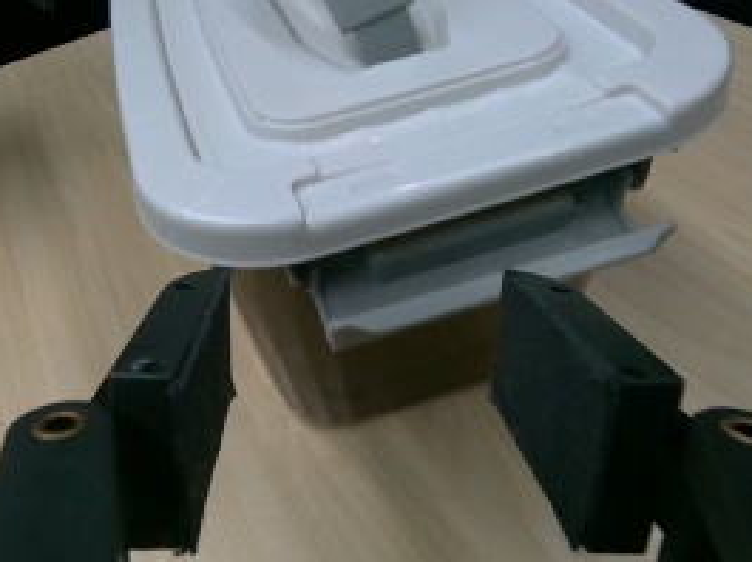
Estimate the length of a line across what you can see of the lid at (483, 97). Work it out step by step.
True span: about 16.9 cm
Opposite edges: (120, 97), (722, 97)
Apparent span = 722 - 120 = 602 px
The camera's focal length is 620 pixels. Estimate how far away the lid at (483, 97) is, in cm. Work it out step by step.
Depth = focal length * true span / apparent span = 620 * 16.9 / 602 = 17.4 cm
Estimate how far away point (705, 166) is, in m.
0.328
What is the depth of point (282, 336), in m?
0.201
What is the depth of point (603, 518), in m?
0.073
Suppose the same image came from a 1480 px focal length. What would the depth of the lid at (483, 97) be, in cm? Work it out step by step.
Depth = focal length * true span / apparent span = 1480 * 16.9 / 602 = 41.5 cm
